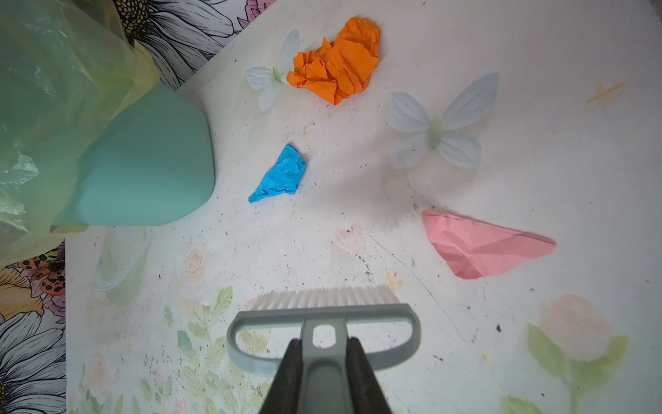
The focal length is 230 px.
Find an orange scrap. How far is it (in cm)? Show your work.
Position in the image: (334, 71)
Endpoints: (323, 40), (358, 93)
Apparent size = sqrt((358 - 323)**2 + (93 - 40)**2) = 64 px
Physical size ~ 7.7 cm
Depth = focal length * physical size / apparent size = 230 * 7.7 / 64 = 27.7 cm
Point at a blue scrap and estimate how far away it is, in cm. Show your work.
Position in the image: (281, 178)
Endpoints: (267, 171), (295, 191)
Apparent size = sqrt((295 - 267)**2 + (191 - 171)**2) = 34 px
Physical size ~ 5.0 cm
Depth = focal length * physical size / apparent size = 230 * 5.0 / 34 = 33.8 cm
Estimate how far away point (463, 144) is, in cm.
22.7
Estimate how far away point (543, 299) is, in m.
0.192
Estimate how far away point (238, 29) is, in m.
0.403
